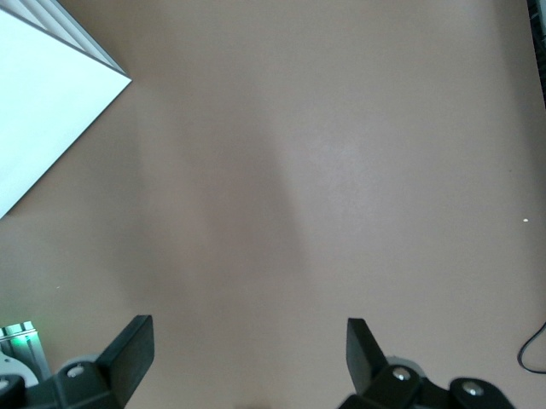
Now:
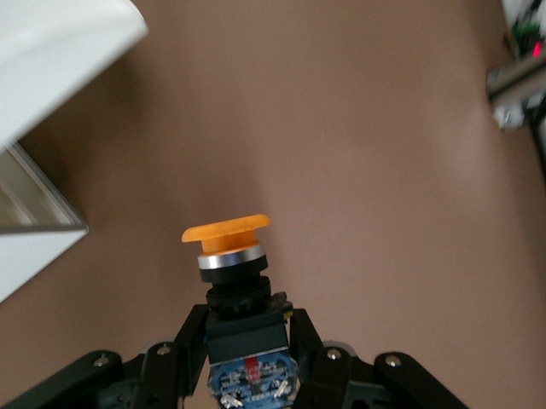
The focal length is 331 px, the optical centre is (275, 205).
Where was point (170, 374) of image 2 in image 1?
on the gripper
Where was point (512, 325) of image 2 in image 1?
[488, 136]
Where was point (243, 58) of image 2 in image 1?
out of view
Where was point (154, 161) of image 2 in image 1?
[178, 16]
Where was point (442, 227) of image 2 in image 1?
[427, 53]
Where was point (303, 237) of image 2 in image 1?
[306, 71]
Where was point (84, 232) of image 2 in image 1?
[128, 80]
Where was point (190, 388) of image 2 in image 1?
on the gripper
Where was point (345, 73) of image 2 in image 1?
out of view
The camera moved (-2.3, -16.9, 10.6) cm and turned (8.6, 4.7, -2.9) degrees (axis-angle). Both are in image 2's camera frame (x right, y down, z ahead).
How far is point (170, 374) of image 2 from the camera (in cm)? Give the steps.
Same point in image 1: it moves with the camera, so can't triangulate
Estimated depth ≈ 10.4 cm
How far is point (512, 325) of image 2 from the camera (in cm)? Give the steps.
Same point in image 1: (488, 136)
Lens distortion: small
Without the rotation = (488, 136) rotated by (-8.6, -4.7, 2.9) degrees = (450, 198)
Disparity in y = 198 - 325 = -127 px
Pixels from centre = 198 - 205 = -7 px
Depth = (focal length · move down - pixels from centre · move ahead) / disparity = (331 · (-16.9) - (-7) · 10.6) / (-127) = (-5593.9 - (-74.2)) / (-127) = -5519.7 / (-127) = 43.5 cm
